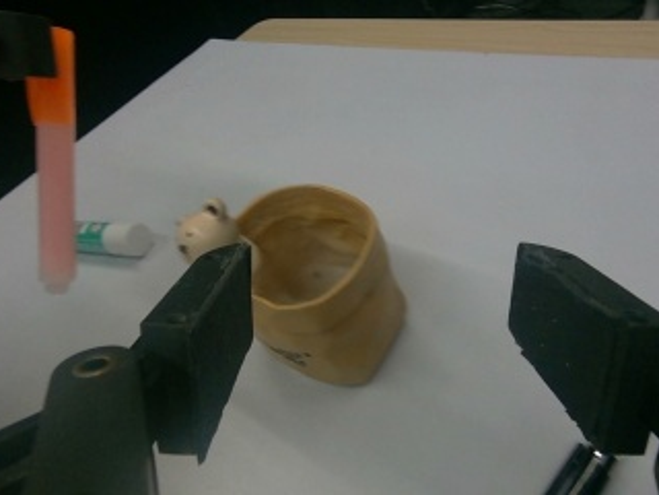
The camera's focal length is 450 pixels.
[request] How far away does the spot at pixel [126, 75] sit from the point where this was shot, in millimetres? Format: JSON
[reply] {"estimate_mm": 1247}
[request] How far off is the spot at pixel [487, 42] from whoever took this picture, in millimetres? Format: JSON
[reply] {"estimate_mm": 430}
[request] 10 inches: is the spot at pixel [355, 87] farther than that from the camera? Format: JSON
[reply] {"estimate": true}
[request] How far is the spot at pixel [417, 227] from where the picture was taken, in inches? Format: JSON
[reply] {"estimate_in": 11.0}
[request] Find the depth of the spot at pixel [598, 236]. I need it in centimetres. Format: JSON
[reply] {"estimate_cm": 23.4}
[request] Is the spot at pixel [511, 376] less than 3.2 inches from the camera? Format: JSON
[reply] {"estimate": false}
